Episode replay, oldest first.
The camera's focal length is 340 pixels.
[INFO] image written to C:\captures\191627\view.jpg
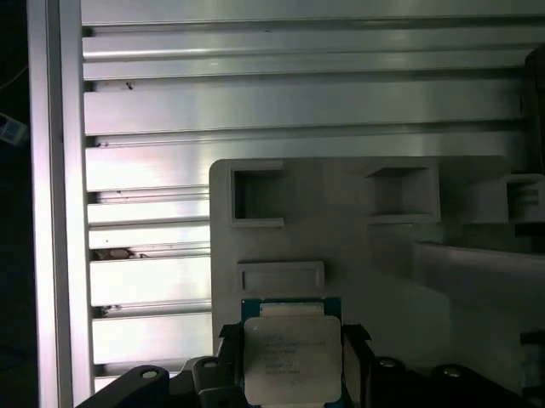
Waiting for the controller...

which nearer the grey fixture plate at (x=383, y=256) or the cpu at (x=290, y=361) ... the cpu
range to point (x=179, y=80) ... 0.24 m
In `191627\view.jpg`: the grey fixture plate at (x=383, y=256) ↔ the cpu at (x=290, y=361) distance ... 0.12 m
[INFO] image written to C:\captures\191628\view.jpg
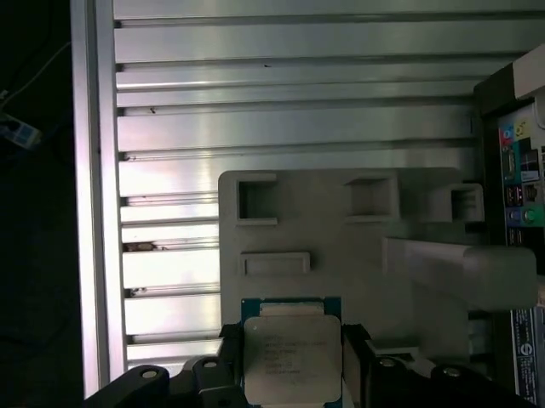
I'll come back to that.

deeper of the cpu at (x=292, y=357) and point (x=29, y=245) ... point (x=29, y=245)
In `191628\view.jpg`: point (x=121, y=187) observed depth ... 0.29 m
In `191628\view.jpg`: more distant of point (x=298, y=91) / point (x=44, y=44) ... point (x=44, y=44)
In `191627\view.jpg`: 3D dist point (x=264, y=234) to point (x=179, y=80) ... 0.13 m
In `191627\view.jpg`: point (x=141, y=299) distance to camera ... 0.23 m
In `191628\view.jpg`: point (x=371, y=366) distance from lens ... 0.11 m
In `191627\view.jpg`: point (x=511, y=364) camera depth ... 0.24 m
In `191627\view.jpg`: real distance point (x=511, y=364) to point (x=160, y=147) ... 0.29 m
